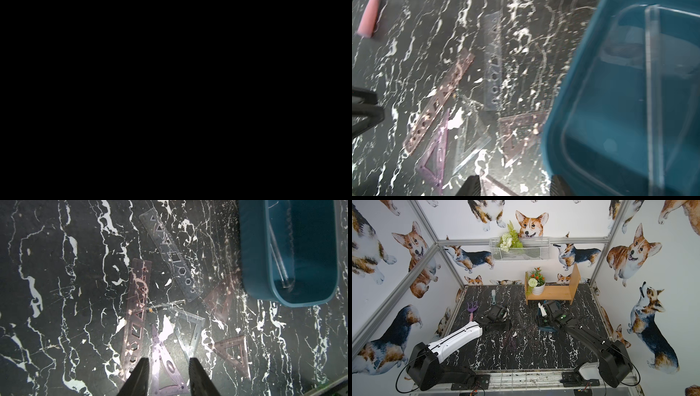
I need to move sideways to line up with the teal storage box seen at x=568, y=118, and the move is 67 mm to the right.
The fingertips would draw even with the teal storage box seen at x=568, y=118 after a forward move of 119 mm.
